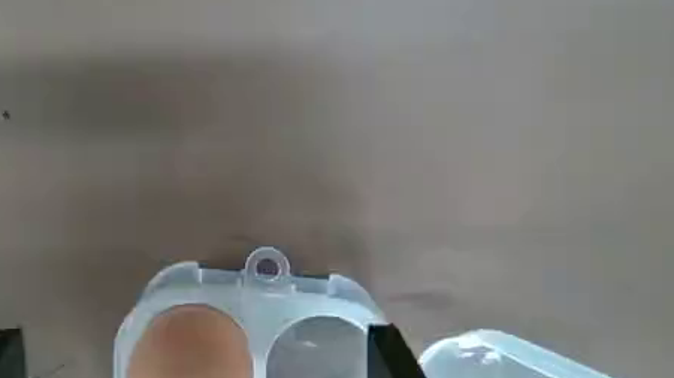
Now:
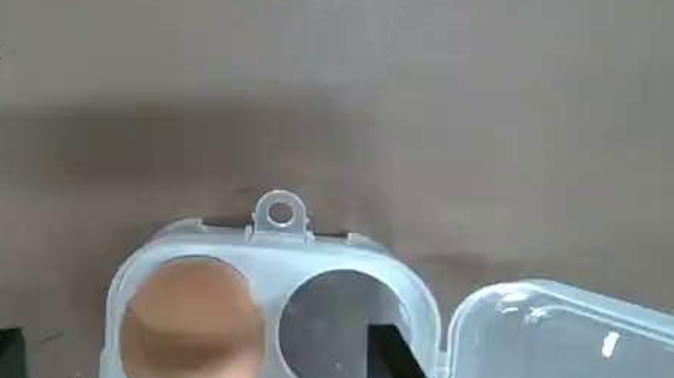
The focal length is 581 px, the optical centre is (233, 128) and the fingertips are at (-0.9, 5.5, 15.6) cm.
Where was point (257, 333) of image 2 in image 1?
[247, 373]
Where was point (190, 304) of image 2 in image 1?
[187, 348]
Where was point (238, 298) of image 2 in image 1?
[230, 341]
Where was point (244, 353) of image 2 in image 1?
out of view
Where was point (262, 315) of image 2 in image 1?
[251, 357]
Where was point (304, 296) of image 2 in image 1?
[288, 339]
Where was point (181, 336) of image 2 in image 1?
out of view
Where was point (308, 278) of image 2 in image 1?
[292, 323]
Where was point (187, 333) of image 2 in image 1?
[185, 375]
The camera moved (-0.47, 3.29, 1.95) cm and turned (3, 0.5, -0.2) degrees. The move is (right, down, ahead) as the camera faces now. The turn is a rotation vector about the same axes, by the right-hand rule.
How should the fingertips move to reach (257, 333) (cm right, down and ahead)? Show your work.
Match in image 1: (247, 373)
Lens distortion: small
With the camera's turn undone = (247, 373) rotated by (-3, -0.5, 0.2) degrees = (241, 410)
Shift in y = 410 - 333 = 77 px
Pixels from centre = 410 - 128 = 282 px
Depth = (focal length * move down - pixels from centre * move ahead) / shift = (581 * 3.29 - 282 * 1.95) / 77 = (1911.49 - 549.9) / 77 = 1361.59 / 77 = 17.7 cm
Right of the camera = (x - centre x) * depth / focal length = (257 - 233) * 17.7 / 581 = 0.7 cm
Down from the camera = (y - centre y) * depth / focal length = (333 - 128) * 17.7 / 581 = 6.2 cm
From the fingertips = (right, down, depth) - fingertips = (0.7, 6.2, 17.7) - (-0.9, 5.5, 15.6) = (1.6, 0.7, 2.1) cm
Between the fingers? no
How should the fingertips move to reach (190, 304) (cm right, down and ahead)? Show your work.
Match in image 1: (187, 348)
Lens distortion: small
With the camera's turn undone = (187, 348) rotated by (-3, -0.5, 0.2) degrees = (180, 384)
Shift in y = 384 - 304 = 80 px
Pixels from centre = 384 - 128 = 256 px
Depth = (focal length * move down - pixels from centre * move ahead) / shift = (581 * 3.29 - 256 * 1.95) / 80 = (1911.49 - 499.2) / 80 = 1412.29 / 80 = 17.7 cm
Right of the camera = (x - centre x) * depth / focal length = (190 - 233) * 17.7 / 581 = -1.3 cm
Down from the camera = (y - centre y) * depth / focal length = (304 - 128) * 17.7 / 581 = 5.4 cm
From the fingertips = (right, down, depth) - fingertips = (-1.3, 5.4, 17.7) - (-0.9, 5.5, 15.6) = (-0.4, -0.1, 2.1) cm
Between the fingers? no
